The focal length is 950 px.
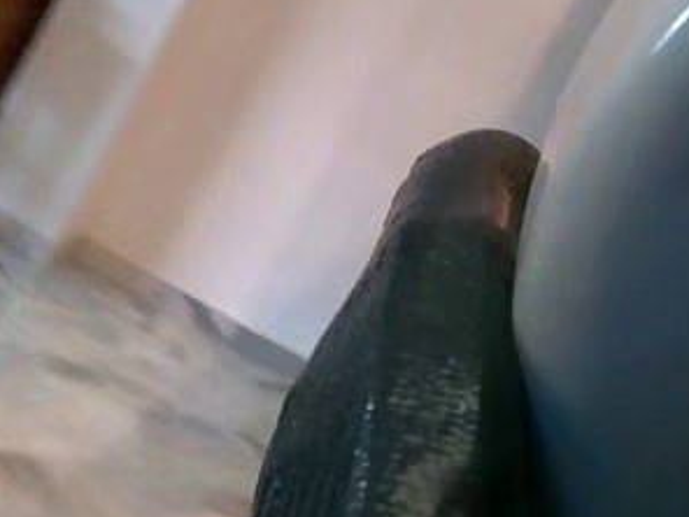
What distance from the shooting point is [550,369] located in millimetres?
60

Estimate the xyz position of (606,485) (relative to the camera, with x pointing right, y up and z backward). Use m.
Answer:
(0.017, -0.015, -0.061)

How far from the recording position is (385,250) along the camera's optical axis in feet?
0.229

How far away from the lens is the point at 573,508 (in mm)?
63

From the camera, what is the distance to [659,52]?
53 mm

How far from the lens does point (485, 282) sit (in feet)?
0.209

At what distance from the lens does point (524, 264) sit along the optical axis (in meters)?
0.062

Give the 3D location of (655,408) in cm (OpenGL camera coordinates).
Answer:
(1.9, -0.9, -5.8)

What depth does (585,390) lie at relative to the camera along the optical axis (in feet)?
0.194

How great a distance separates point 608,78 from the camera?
0.056m

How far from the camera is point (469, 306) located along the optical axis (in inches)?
2.44

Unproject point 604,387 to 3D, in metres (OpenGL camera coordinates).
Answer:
(0.016, -0.008, -0.059)
